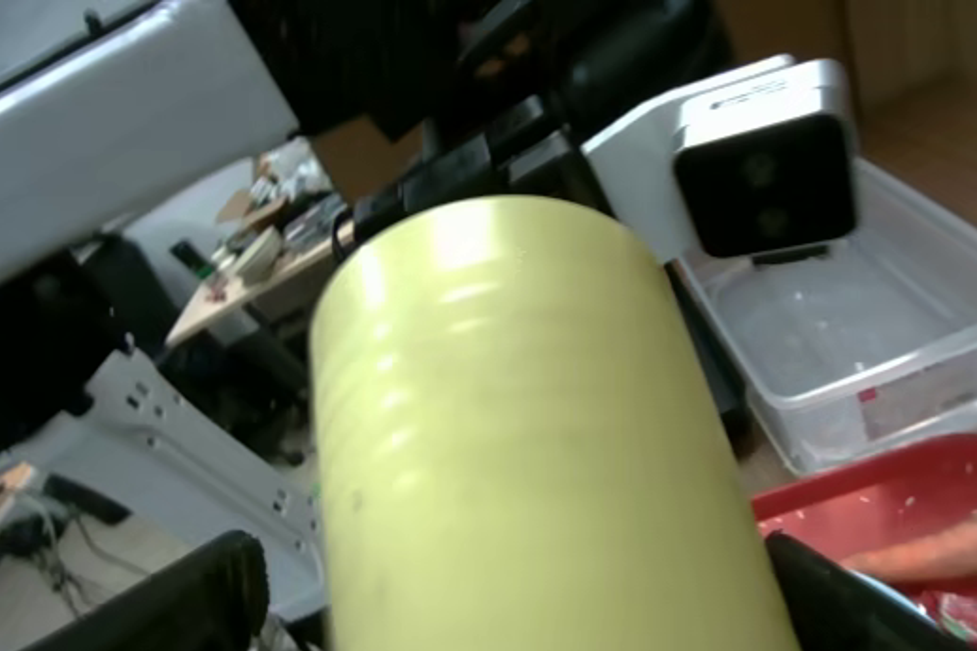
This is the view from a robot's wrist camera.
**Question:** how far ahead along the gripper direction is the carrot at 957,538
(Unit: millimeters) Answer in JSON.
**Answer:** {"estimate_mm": 210}

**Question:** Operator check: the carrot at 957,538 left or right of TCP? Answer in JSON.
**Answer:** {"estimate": "right"}

